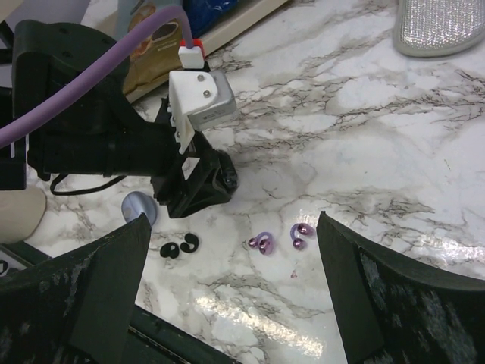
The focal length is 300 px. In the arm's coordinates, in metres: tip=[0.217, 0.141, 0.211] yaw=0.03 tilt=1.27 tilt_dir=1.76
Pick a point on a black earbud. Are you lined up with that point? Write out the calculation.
Black earbud: pixel (169, 250)
Spot straight below the gripper: (324, 260)
Error right in the image ≈ -0.206 m
Error up in the image ≈ 0.025 m
Image right, in the arm's axes = (cos(yaw), sin(yaw)) = (cos(0.03), sin(0.03)) = (1.000, 0.030)
Image up, in the arm's axes = (-sin(yaw), cos(yaw)) = (-0.030, 1.000)
Move = error right * image right + error up * image up = -0.206 * (1.000, 0.030) + 0.025 * (-0.030, 1.000) = (-0.207, 0.019) m
New position = tip + move = (0.217, 0.141) + (-0.207, 0.019) = (0.010, 0.160) m
Distance to move = sqrt((-0.207)^2 + 0.019^2) = 0.208 m
Lined up (within 0.02 m)? 0.208 >= 0.02, so no
